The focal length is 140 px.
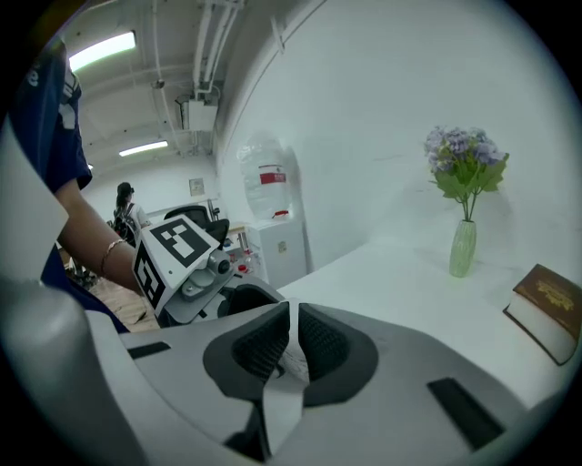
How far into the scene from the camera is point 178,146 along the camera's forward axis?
9.551ft

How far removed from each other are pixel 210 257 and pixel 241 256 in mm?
1376

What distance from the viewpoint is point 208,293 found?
0.133 m

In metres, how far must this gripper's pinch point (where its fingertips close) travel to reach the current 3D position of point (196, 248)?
0.113

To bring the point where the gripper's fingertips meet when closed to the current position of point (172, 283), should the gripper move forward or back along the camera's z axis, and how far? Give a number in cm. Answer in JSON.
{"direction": "back", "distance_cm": 1.8}

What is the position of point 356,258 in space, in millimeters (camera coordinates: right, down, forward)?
(195, 76, 409)

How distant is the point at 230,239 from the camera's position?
4.157 m

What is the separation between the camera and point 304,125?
65.0cm

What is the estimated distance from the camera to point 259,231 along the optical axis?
71.4 cm

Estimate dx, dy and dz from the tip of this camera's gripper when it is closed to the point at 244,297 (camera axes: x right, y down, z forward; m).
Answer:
(-0.061, 0.032, 0.066)

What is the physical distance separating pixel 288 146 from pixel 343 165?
45.7cm

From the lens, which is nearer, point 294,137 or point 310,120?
point 310,120

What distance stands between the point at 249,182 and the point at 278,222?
0.963 ft

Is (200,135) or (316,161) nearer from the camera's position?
(316,161)

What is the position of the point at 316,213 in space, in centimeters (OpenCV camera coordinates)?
(12.3, -12.0, 76.0)

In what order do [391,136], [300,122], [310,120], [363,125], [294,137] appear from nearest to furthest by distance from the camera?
[391,136], [363,125], [310,120], [300,122], [294,137]

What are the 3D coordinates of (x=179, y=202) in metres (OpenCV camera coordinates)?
(-3.910, -1.104, 3.837)

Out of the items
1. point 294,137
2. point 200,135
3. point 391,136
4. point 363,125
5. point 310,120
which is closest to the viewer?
point 391,136

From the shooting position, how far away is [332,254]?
727mm

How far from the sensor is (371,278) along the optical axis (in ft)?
0.972

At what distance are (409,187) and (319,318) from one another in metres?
0.498

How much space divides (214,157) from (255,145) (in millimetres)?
4969

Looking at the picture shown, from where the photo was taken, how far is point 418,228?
361mm

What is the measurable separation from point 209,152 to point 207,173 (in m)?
0.784

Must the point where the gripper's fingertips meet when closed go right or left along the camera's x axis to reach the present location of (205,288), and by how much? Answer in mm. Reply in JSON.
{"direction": "left", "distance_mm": 88}

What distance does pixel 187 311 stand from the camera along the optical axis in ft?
0.339

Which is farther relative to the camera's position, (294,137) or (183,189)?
(183,189)
